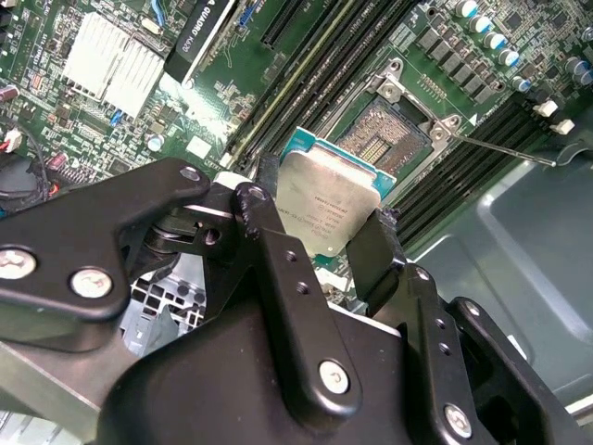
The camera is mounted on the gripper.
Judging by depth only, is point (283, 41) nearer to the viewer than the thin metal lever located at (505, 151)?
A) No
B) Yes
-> B
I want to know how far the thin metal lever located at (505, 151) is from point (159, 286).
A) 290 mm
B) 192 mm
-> A
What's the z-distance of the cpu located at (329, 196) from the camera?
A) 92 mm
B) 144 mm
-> B
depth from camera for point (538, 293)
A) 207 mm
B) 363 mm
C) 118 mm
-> A
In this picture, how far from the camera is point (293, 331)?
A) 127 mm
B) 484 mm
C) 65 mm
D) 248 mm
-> C
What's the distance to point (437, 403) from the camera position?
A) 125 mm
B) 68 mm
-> B
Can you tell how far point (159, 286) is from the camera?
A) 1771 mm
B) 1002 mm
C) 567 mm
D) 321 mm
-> D
